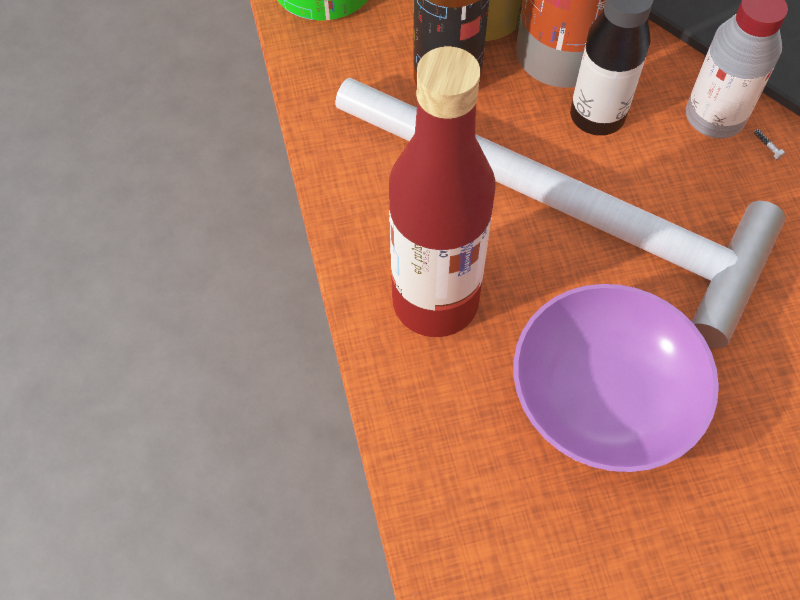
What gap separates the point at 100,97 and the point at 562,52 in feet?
3.858

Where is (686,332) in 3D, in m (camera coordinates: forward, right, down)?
(0.611, 0.184, 0.021)

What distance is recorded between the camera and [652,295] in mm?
617

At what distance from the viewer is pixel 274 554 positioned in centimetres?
130.1

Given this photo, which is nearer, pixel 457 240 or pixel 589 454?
pixel 457 240

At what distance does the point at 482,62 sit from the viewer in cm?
72.6

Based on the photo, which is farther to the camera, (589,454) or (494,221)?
(494,221)

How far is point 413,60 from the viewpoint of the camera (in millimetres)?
731

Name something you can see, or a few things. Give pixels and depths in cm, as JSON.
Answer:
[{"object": "bottle", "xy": [737, 68], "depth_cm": 65.2}]

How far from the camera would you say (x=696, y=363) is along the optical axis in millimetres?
606

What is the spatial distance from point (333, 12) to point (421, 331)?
0.945 feet

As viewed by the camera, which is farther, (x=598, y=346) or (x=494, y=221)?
(x=494, y=221)

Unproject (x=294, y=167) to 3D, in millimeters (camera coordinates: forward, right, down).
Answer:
(708, -79, -99)

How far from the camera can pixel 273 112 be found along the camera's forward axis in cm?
165.6

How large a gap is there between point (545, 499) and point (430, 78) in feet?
0.914

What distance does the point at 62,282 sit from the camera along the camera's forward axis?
150.1 cm

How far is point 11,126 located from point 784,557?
1.475 metres

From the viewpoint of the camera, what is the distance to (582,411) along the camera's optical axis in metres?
0.612
